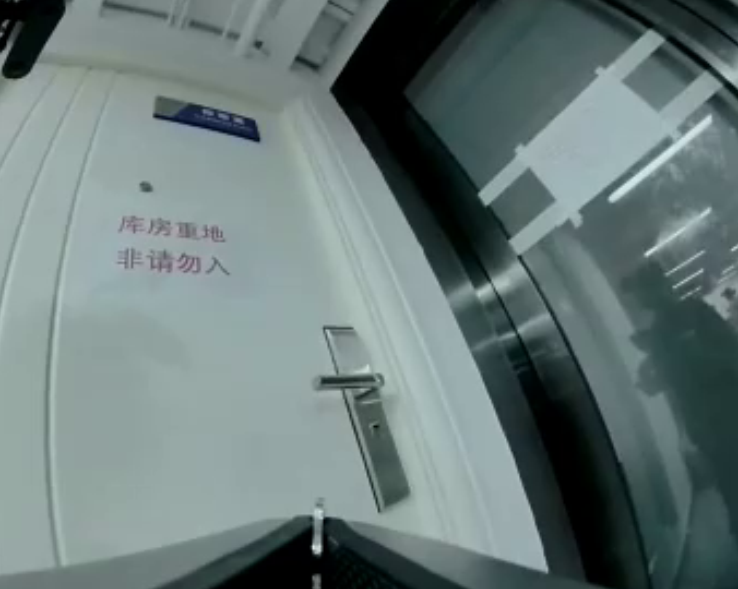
The point at [536, 267] and the point at [212, 136]: distance? (Unit: metres) Answer in a sentence. Answer: The vector from the point at [536, 267] to the point at [212, 136] has a length of 0.876 m.
Relative to the point at [536, 267], how far back does the point at [453, 201] sit? (Unit: metres) Answer in a sentence. Answer: Along the viewing axis, the point at [453, 201] lies beyond the point at [536, 267] by 0.213 m.
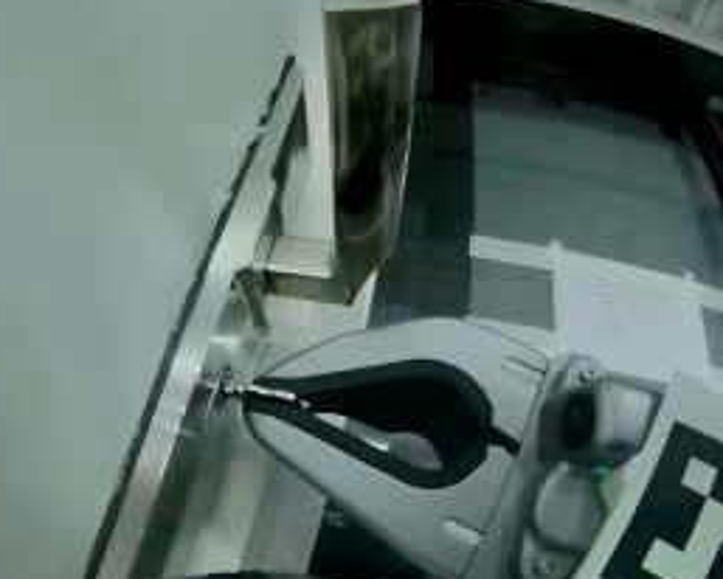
The point at [451, 344] and the point at [1, 400]: distance? (Unit: metres) Answer in a sentence. Answer: The vector from the point at [451, 344] to the point at [1, 400] has a length of 0.155 m.
Relative to the point at [1, 400], how far back does the point at [308, 60] sit? (Unit: metres) Answer in a sentence. Answer: Along the viewing axis, the point at [308, 60] lies beyond the point at [1, 400] by 0.221 m.
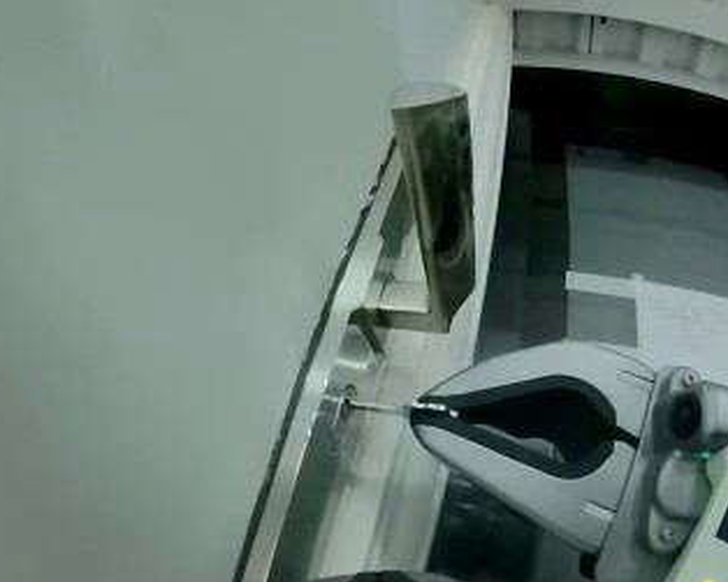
The point at [395, 420] and the point at [75, 462]: distance? (Unit: metres) Answer in a sentence. Answer: The vector from the point at [395, 420] to the point at [75, 462] has a length of 0.194 m.
Relative to the point at [75, 462], how far back does the point at [309, 103] sit? (Unit: metres) Answer in a sentence. Answer: Along the viewing axis, the point at [309, 103] lies beyond the point at [75, 462] by 0.098 m.
